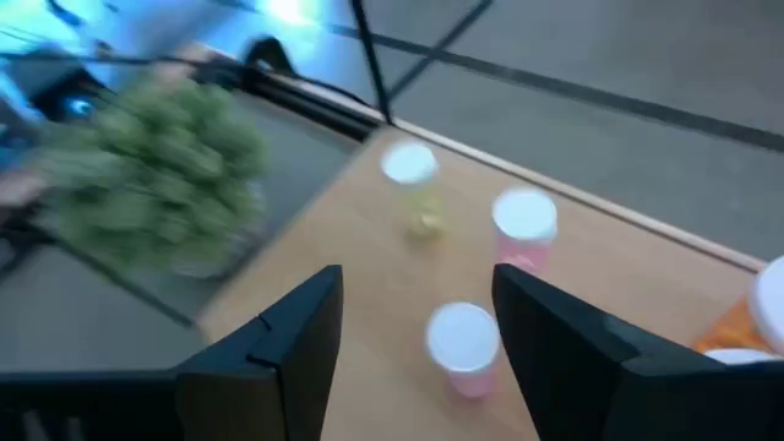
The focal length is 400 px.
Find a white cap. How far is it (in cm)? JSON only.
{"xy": [463, 338], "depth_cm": 14.7}
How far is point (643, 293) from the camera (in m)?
0.20
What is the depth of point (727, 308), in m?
0.19
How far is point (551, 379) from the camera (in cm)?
7.9
